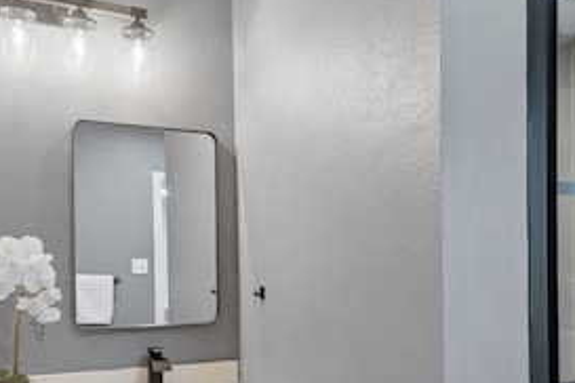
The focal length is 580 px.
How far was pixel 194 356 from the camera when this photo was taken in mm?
2173

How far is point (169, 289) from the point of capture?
2.17 metres

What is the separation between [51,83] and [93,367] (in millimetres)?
1017

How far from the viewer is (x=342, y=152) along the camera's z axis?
5.09 feet

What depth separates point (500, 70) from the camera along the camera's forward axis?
1.26 m

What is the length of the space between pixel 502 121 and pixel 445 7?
0.83 feet

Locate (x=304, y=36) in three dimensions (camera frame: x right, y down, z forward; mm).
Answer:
(48, -438, 1802)

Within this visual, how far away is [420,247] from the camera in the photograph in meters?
1.21

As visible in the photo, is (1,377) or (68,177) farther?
(68,177)

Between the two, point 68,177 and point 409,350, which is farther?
point 68,177

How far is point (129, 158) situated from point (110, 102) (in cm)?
21

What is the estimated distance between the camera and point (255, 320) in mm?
2073

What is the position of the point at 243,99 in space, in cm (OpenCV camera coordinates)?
(-17, -33, 227)

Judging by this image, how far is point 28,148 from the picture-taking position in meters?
2.05

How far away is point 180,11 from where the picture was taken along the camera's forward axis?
7.68ft

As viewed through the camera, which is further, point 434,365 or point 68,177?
point 68,177

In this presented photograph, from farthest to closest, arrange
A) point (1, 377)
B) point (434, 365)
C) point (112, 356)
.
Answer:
point (112, 356), point (1, 377), point (434, 365)

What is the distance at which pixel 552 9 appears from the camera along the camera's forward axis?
141 centimetres

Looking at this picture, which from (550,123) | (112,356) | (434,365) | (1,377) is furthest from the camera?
(112,356)

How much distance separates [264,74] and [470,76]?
3.24 feet

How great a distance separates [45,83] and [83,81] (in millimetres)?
128

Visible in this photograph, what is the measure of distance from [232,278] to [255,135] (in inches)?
22.4

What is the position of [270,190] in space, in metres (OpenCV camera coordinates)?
(-0.06, 0.01, 1.99)
